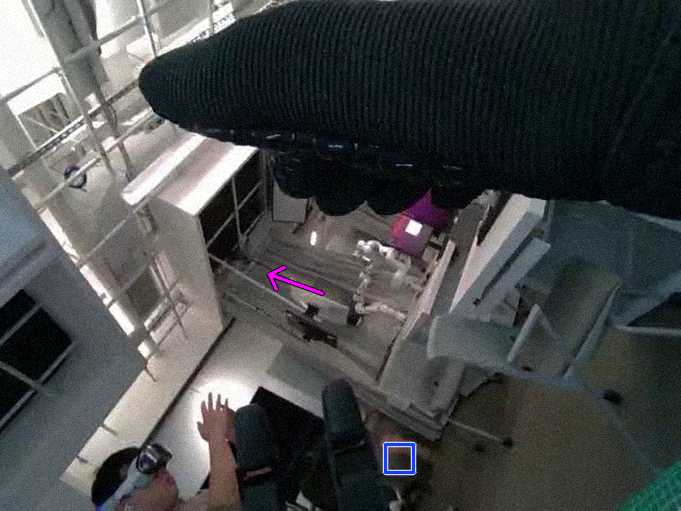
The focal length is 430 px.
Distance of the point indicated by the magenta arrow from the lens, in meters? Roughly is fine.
5.2 meters
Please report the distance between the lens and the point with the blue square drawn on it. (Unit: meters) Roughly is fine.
4.1 meters
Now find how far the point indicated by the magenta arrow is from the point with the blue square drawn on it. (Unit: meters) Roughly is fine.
2.5 meters
